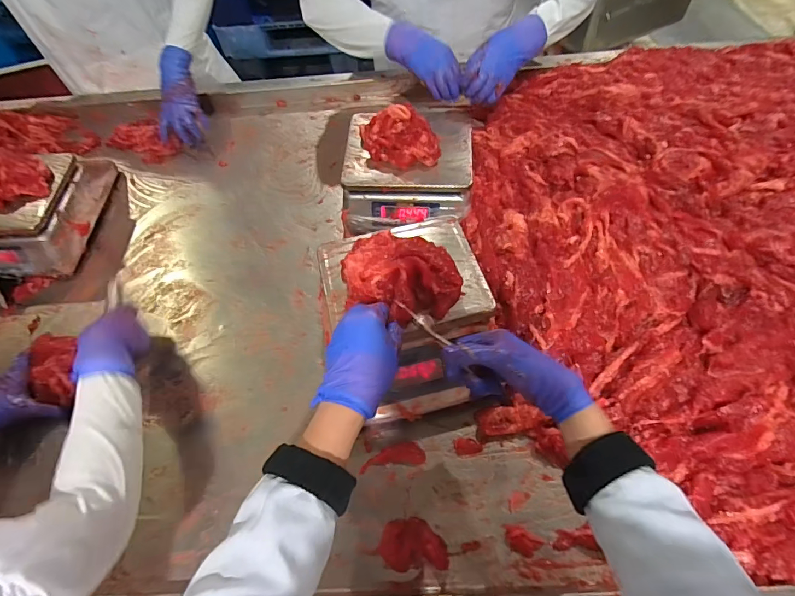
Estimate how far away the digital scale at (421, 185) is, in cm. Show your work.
Opposite edges: (341, 172), (472, 172)
Real size ≈ 24.1 cm
Size in pixels = 472 − 341 = 131 px
Focal length ≈ 420 px
Distance from the camera = focal length × real size ÷ size in pixels = 420 × 24.1 ÷ 131 = 77.3 cm
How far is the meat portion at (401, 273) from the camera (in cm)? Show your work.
Opposite edges: (341, 278), (462, 278)
Real size ≈ 15.1 cm
Size in pixels = 462 − 341 = 121 px
Distance from the camera = focal length × real size ÷ size in pixels = 420 × 15.1 ÷ 121 = 52.4 cm
